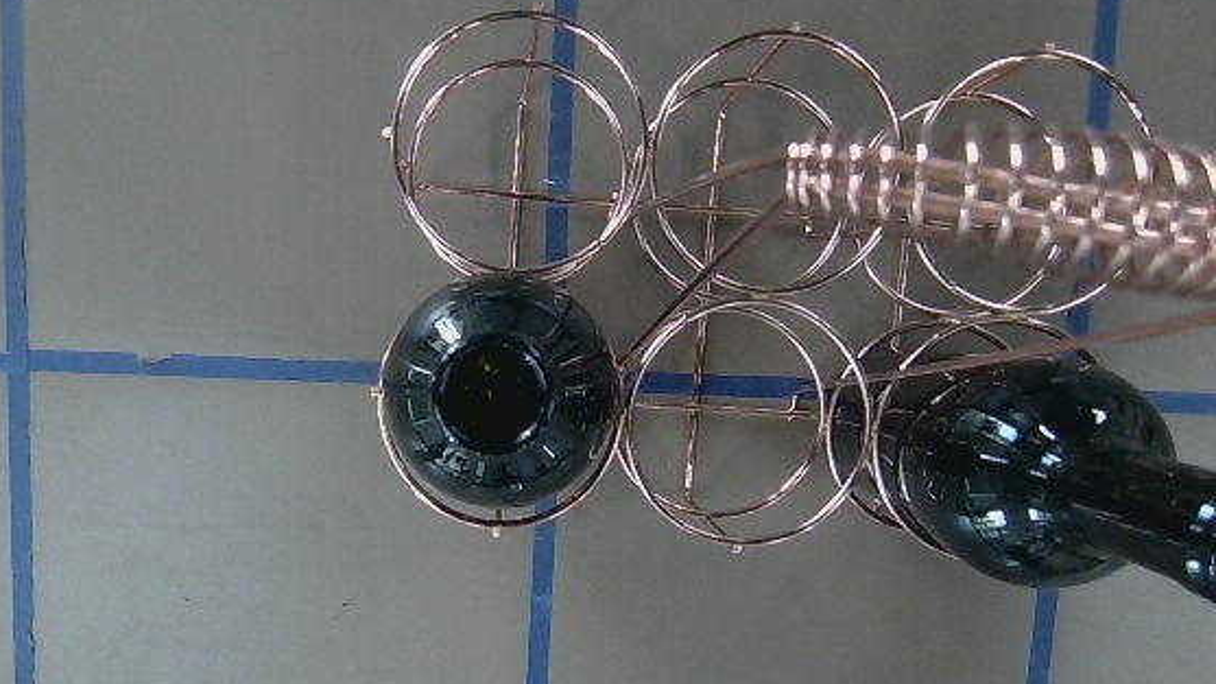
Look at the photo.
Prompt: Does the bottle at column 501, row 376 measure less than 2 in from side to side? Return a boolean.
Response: false

